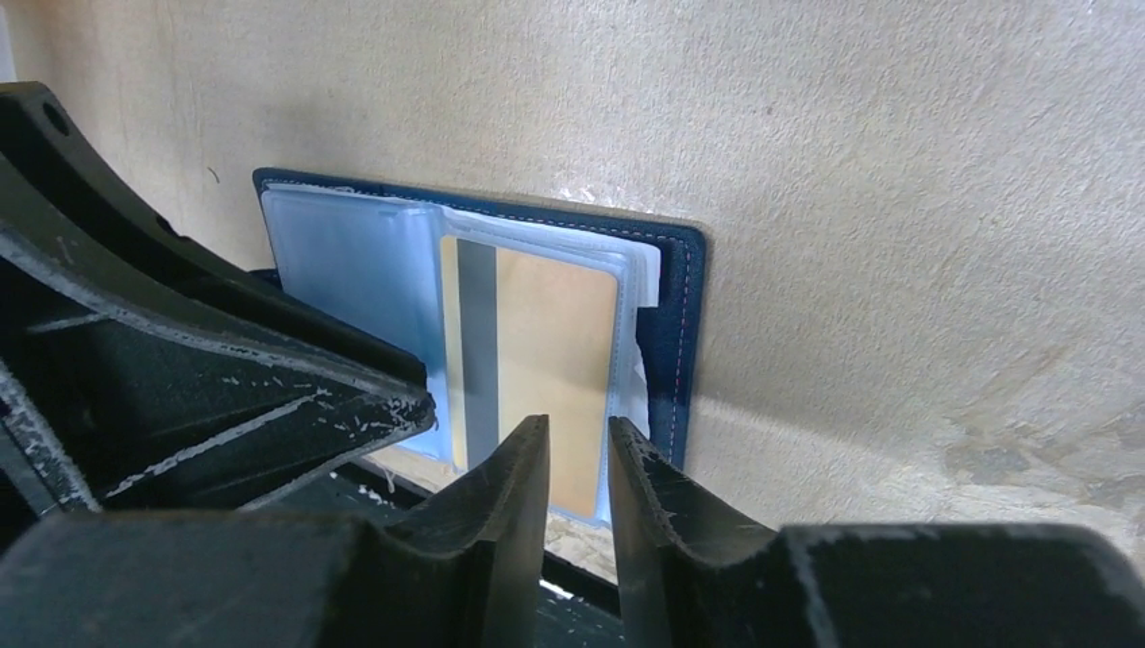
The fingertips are 3.0 cm off the table.
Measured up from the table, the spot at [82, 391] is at 8.9 cm.
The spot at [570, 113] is 0.0 cm above the table.
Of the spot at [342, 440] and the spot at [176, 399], the spot at [176, 399] is higher.
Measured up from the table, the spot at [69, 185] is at 7.0 cm.
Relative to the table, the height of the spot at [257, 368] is 6.1 cm.
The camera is 13.3 cm above the table.
